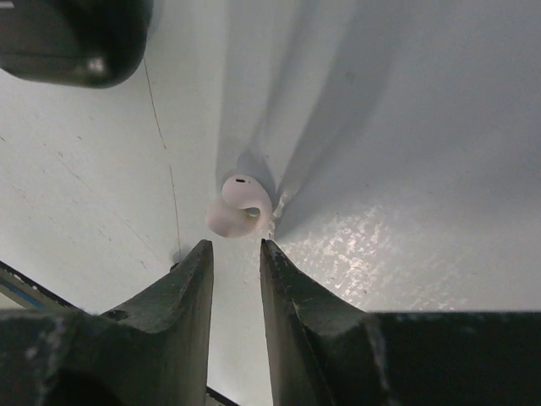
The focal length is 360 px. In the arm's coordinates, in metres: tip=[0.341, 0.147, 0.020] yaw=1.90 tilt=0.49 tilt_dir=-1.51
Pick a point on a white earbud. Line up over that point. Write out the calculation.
White earbud: pixel (233, 220)
Going straight down, the gripper lands at: (247, 230)
Offset right in the picture ≈ -0.001 m
Offset up in the picture ≈ 0.014 m
Picture right, in the arm's axes = (cos(yaw), sin(yaw)) = (cos(1.90), sin(1.90)) = (-0.323, 0.946)
Picture up, in the arm's axes = (-sin(yaw), cos(yaw)) = (-0.946, -0.323)
Move = offset right × picture right + offset up × picture up = -0.001 × (-0.323, 0.946) + 0.014 × (-0.946, -0.323) = (-0.013, -0.005) m
New position = tip + move = (0.341, 0.147) + (-0.013, -0.005) = (0.328, 0.142) m
Distance to move = √((-0.013)² + (-0.005)²) = 0.014 m
Lined up to begin with (within 0.02 m)? 0.014 < 0.02, so yes
